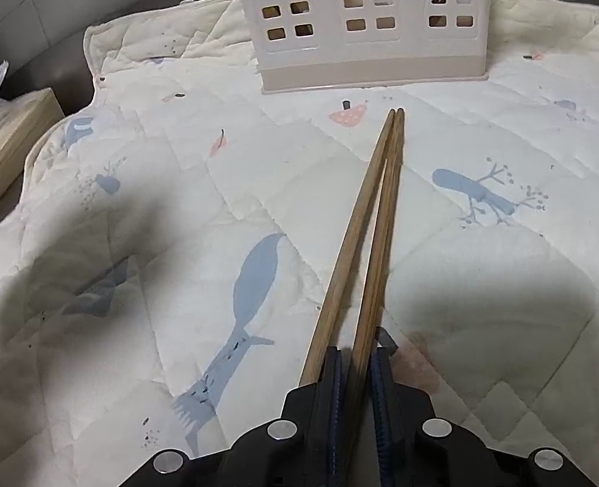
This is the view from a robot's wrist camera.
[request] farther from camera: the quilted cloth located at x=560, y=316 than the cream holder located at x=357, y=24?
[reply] No.
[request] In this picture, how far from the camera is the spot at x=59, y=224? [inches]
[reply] I'd estimate 9 inches.
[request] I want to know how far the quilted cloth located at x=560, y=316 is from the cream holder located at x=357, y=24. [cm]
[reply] Somewhere around 23 centimetres.
